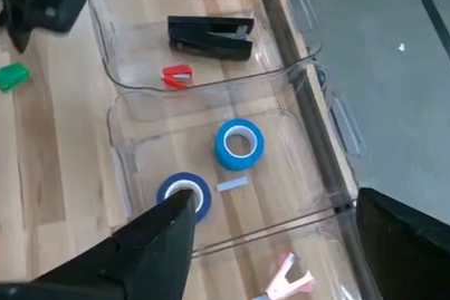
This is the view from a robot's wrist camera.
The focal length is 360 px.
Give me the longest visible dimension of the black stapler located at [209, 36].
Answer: Best guess, 111 millimeters.
